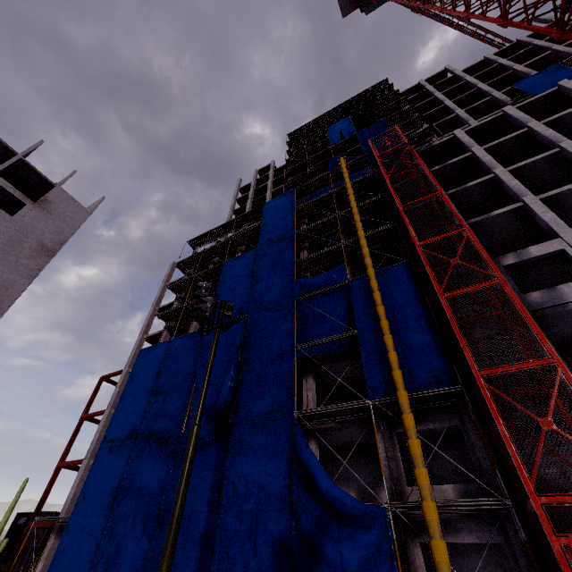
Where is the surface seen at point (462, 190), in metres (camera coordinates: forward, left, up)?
(22.28, -13.75, 7.42)

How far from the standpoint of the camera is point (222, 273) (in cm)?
2775

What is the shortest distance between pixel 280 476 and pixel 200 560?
4970 millimetres

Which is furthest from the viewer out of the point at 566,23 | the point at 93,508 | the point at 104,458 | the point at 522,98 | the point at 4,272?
the point at 522,98

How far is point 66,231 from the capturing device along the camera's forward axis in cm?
3164

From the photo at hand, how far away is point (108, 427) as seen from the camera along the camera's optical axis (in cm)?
2169

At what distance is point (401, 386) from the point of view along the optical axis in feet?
41.8

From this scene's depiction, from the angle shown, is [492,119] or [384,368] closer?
[384,368]

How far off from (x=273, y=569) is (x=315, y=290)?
46.7 feet

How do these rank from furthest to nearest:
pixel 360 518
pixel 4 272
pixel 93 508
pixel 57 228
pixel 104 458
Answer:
pixel 57 228 > pixel 4 272 > pixel 104 458 > pixel 93 508 > pixel 360 518

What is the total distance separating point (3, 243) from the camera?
26.1 metres

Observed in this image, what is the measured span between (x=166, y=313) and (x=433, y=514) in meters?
26.2

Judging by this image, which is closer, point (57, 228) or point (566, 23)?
point (566, 23)

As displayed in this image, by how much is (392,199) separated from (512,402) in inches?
671

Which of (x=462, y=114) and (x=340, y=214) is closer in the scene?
(x=340, y=214)

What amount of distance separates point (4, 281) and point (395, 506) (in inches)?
1323

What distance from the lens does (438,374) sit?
1292 centimetres

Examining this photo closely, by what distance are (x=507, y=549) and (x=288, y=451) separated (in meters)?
8.73

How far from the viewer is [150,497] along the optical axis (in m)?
16.2

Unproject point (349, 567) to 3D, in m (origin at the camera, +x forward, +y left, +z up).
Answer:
(10.24, -2.26, -10.10)

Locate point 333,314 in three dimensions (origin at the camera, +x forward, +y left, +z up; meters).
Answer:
(18.53, -3.10, -1.82)

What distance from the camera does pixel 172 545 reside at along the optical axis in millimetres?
7828

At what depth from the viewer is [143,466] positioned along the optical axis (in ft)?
58.3
